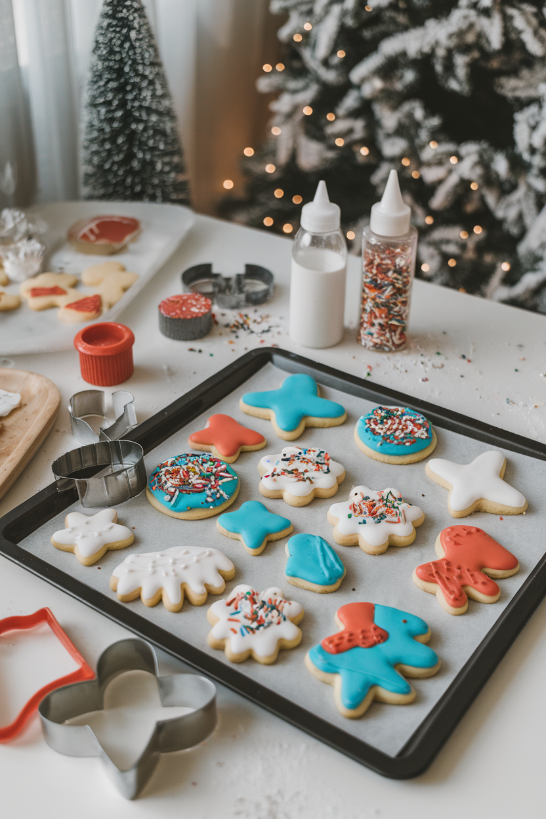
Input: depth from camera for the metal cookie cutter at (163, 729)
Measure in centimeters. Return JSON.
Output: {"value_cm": 64.8}
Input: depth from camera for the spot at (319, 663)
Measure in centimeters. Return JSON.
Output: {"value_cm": 69.0}
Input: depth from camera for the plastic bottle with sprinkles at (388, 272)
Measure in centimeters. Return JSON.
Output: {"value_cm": 92.6}
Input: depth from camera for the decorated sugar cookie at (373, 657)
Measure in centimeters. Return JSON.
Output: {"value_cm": 69.4}
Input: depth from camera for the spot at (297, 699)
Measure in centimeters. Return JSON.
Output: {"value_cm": 68.3}
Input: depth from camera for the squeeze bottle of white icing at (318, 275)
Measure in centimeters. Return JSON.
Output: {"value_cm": 93.5}
